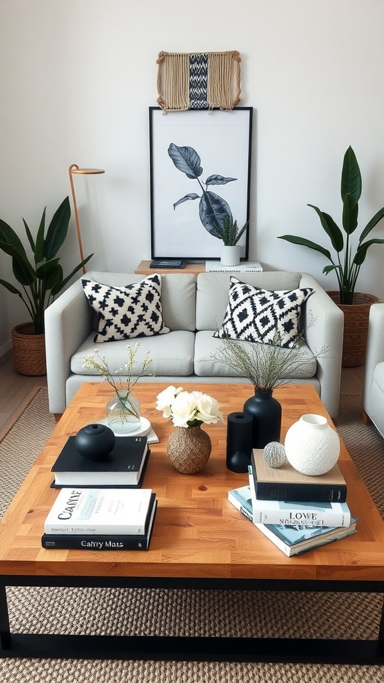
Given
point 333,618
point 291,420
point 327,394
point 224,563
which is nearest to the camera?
point 224,563

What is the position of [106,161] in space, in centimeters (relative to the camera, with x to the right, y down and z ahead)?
(-56, -118, 400)

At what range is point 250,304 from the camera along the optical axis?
10.7 ft

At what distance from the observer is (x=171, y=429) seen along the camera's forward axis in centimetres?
221

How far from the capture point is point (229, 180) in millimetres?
3994

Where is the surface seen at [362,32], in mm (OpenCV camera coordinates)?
(1042, -1890, 3729)

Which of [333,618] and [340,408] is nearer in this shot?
[333,618]

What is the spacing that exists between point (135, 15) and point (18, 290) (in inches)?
73.0

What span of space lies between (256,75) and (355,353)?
6.10ft

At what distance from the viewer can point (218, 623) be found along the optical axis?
1844 millimetres

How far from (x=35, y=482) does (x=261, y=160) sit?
2798 millimetres

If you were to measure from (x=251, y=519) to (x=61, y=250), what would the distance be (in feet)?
9.61

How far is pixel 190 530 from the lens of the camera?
1.63 m

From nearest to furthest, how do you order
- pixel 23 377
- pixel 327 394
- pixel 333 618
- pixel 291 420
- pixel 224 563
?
pixel 224 563
pixel 333 618
pixel 291 420
pixel 327 394
pixel 23 377

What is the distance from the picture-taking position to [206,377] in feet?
10.1

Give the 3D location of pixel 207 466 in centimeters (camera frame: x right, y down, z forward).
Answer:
(5, 40, 197)

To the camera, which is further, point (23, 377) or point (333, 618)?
point (23, 377)

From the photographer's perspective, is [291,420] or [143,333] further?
[143,333]

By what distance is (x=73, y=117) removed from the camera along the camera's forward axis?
3.93 meters

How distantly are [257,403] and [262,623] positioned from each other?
0.67m

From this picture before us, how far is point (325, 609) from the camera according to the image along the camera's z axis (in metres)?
1.92

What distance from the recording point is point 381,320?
9.46ft

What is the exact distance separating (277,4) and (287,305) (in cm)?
191
